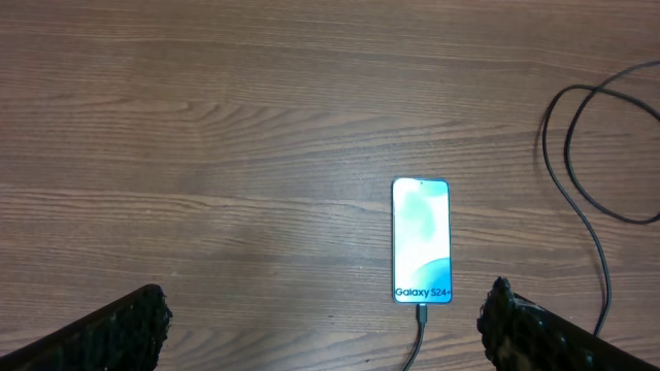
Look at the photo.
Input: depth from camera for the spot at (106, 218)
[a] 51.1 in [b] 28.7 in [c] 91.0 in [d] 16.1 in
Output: d
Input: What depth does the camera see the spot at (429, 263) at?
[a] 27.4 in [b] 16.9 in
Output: b
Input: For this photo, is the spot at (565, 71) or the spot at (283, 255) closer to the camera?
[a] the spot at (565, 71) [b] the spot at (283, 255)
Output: b
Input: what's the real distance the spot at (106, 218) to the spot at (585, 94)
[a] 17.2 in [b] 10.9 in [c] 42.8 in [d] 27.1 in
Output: d
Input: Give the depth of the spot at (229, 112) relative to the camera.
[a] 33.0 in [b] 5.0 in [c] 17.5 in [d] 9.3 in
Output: c
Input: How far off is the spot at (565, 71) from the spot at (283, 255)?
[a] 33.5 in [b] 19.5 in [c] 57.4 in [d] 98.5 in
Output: b
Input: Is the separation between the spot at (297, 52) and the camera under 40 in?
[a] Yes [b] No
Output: a
